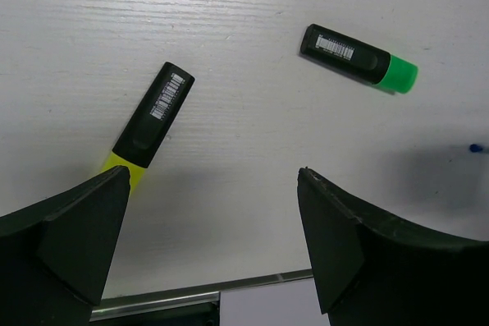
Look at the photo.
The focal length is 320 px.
Q: left/right distance from the fingertips to the green cap
A: 152 millimeters right
Q: How much more must the gripper move forward for its fingers to be level with the green cap?
A: about 128 millimeters
